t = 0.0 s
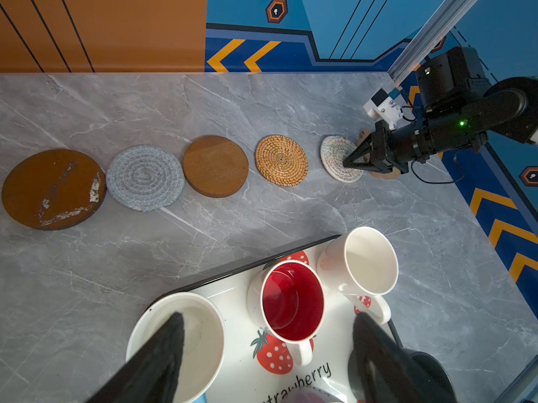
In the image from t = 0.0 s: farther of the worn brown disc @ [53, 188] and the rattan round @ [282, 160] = rattan round
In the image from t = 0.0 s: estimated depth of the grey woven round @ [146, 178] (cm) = 34.8
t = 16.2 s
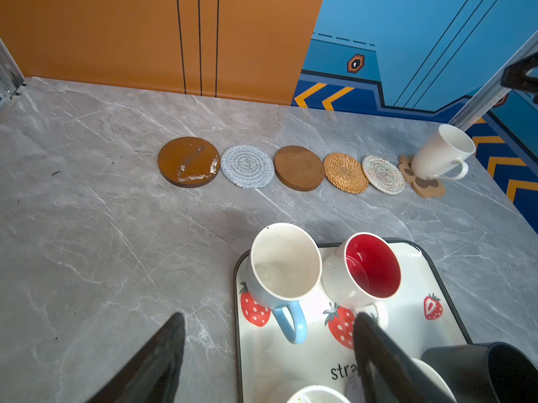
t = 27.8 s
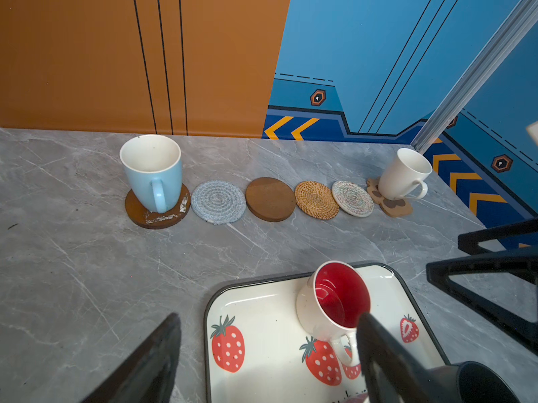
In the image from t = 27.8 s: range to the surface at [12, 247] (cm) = 33.0
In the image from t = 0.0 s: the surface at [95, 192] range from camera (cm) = 31.7
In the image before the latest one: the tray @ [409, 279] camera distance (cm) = 39.4
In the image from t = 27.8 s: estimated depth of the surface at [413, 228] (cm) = 53.4
